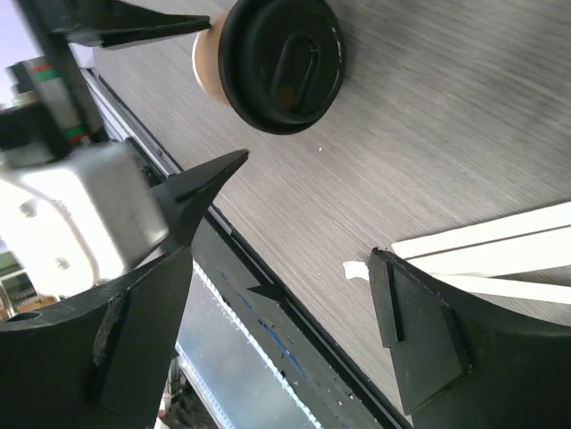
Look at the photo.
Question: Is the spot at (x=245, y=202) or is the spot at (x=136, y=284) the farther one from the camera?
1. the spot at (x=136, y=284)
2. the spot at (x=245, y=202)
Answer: 2. the spot at (x=245, y=202)

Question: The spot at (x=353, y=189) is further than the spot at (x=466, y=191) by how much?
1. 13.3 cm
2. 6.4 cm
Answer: 2. 6.4 cm

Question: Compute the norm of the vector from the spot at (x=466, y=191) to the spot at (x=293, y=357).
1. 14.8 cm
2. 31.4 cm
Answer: 2. 31.4 cm

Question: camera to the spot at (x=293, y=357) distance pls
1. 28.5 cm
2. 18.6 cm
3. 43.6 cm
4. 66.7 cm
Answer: 3. 43.6 cm

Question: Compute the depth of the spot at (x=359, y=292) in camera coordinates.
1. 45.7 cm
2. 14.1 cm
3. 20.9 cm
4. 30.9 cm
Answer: 4. 30.9 cm

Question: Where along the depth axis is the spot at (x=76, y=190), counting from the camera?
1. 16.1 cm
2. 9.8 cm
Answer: 2. 9.8 cm

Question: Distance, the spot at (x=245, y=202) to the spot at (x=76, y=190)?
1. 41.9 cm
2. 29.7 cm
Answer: 2. 29.7 cm

